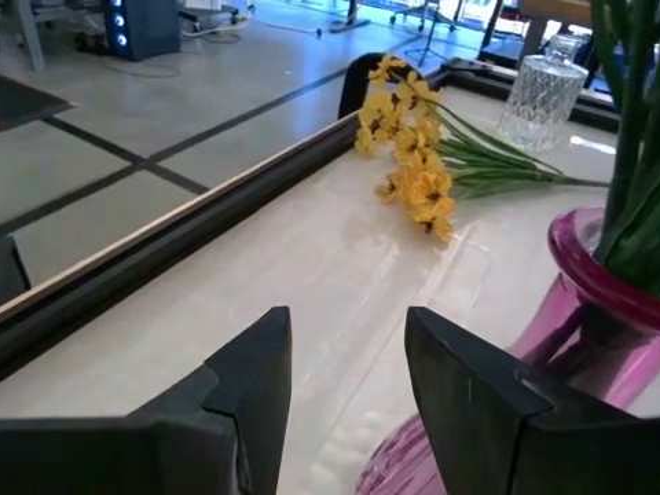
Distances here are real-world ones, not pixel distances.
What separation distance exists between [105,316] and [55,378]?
4.2 cm

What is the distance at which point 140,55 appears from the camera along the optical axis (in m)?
2.96

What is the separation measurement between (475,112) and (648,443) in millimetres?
579

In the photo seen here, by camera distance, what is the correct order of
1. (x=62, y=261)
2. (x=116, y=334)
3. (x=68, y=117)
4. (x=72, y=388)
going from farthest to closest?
(x=68, y=117) → (x=62, y=261) → (x=116, y=334) → (x=72, y=388)

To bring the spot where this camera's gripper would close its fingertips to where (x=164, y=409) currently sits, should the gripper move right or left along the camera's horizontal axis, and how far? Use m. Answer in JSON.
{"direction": "left", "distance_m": 0.027}

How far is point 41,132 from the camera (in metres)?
2.05

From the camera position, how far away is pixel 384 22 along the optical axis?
4684mm

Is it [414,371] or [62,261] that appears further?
[62,261]

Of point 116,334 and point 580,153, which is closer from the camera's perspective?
point 116,334

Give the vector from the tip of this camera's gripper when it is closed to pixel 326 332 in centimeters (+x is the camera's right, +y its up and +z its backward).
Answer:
(-0.7, -2.7, -14.0)

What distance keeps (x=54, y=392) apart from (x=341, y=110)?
0.49 metres

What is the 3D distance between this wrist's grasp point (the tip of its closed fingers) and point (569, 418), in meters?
0.06

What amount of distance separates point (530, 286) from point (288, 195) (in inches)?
7.44

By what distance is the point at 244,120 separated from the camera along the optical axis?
2426 mm

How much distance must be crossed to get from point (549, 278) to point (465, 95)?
372mm

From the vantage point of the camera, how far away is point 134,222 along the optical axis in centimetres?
161.4

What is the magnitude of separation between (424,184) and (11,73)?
3.10m

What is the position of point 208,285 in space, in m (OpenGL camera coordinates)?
(-0.074, -0.023, -0.266)

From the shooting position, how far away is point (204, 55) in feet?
10.57

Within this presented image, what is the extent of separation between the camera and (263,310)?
0.26 metres

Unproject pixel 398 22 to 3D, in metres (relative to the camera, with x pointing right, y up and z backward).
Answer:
(0.693, 2.311, -4.623)

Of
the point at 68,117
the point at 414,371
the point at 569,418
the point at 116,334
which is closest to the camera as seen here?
the point at 569,418

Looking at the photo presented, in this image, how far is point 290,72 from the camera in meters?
3.15

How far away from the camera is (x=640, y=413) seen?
0.24m

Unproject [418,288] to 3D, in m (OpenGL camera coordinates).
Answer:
(0.057, -0.026, -0.290)

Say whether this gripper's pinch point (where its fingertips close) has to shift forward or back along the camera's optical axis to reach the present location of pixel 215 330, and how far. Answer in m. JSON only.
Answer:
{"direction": "forward", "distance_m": 0.130}
